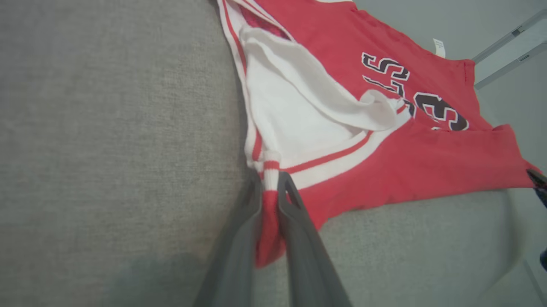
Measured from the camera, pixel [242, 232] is 69 millimeters away.
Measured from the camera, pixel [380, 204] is 148 millimeters away.
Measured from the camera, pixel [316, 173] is 117 millimeters away.
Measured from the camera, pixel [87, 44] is 98 millimeters away.
